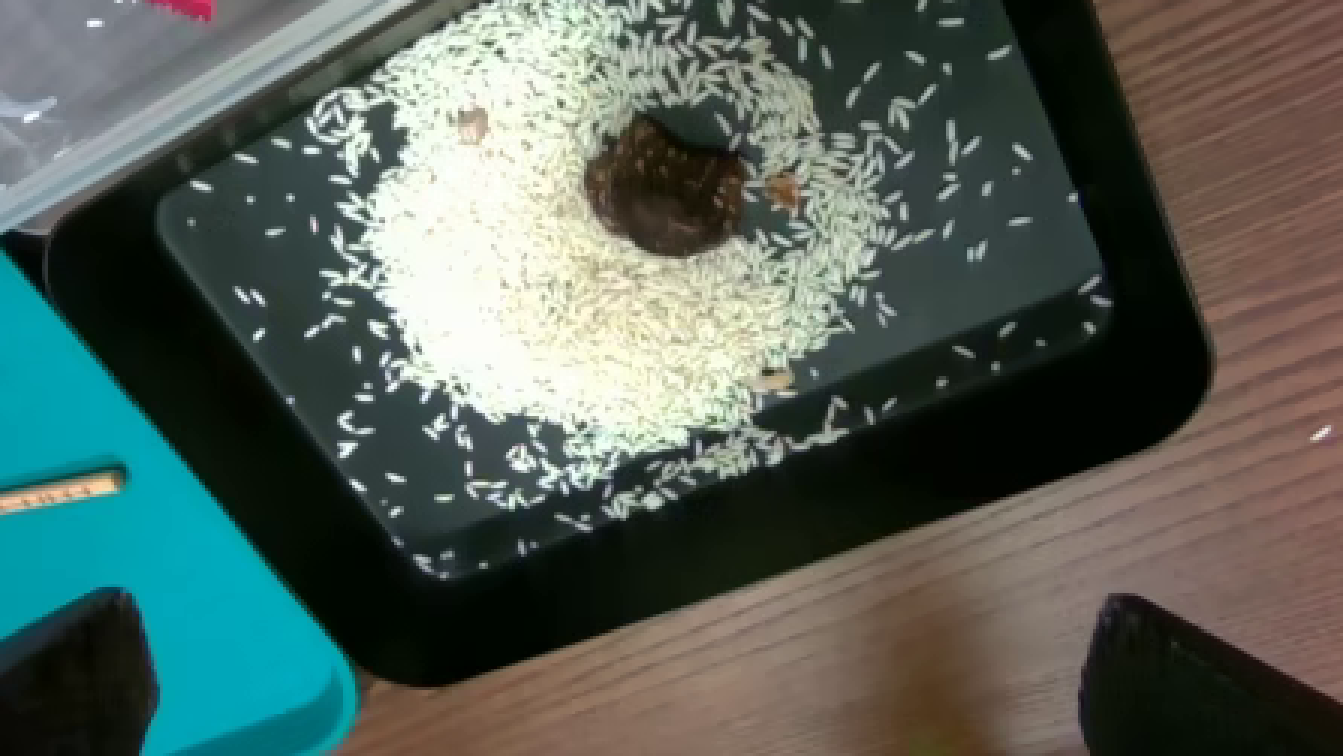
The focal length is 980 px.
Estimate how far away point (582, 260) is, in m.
0.288
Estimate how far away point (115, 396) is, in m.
0.332
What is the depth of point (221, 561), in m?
0.361
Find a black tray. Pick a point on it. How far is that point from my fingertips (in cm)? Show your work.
Where the fingertips would meet: pixel (609, 647), depth: about 9.5 cm
Black tray: pixel (1112, 387), depth: about 27.6 cm
Forward = object depth - fingertip depth = 27.6 - 9.5 = 18.1 cm
Right of the fingertips: about 14.2 cm
Down from the fingertips: about -0.7 cm
Total distance = sqrt(forward^2 + right^2 + down^2) = sqrt(18.1^2 + 14.2^2 + (-0.7)^2) = 23.0 cm
